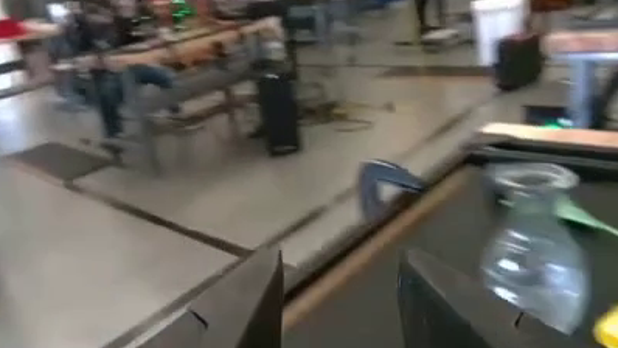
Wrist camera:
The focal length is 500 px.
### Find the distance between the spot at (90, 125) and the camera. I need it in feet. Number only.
15.8

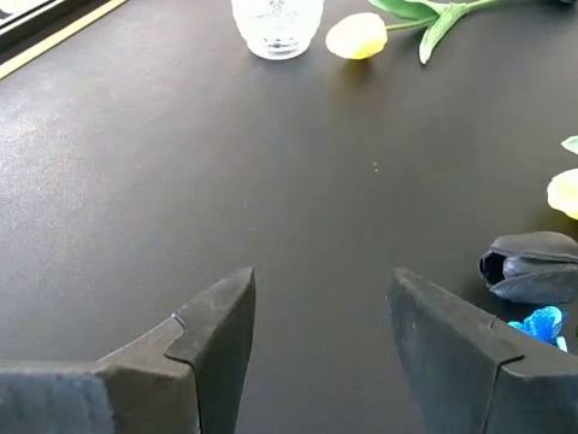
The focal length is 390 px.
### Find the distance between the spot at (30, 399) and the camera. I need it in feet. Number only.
0.1

